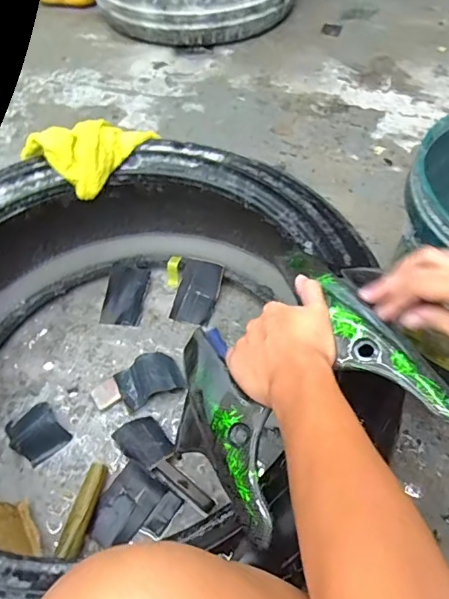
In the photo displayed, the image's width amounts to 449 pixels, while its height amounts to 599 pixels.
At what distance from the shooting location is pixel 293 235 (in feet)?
2.06

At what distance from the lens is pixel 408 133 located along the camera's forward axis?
1149 millimetres

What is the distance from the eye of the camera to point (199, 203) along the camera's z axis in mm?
879

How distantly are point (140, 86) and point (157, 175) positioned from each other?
72.9 centimetres

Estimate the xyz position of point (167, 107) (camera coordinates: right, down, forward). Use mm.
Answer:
(-147, -498, 1244)

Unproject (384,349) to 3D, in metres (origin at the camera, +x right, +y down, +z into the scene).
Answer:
(0.140, 0.044, 0.419)

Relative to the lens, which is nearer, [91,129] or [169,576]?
[169,576]

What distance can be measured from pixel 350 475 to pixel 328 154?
38.10 inches

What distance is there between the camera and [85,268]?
871mm

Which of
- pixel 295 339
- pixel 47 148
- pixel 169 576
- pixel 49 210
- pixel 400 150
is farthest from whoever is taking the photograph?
pixel 400 150

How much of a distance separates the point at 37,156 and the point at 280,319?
0.49 metres

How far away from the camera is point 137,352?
31.78 inches

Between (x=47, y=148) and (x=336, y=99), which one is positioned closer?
(x=47, y=148)

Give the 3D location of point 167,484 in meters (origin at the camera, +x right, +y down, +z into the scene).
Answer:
(-0.078, 0.255, 0.664)

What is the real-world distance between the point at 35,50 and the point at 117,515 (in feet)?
4.62

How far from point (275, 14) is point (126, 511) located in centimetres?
141.4

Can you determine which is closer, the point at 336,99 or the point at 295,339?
the point at 295,339

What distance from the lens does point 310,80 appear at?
130.6 cm

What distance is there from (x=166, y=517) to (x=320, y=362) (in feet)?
1.28

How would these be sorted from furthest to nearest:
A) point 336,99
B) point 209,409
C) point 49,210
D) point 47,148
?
point 336,99 > point 49,210 > point 47,148 > point 209,409

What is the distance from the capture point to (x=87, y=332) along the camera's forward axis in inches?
32.85

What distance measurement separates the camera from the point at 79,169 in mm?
678

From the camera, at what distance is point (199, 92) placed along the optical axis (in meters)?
1.28
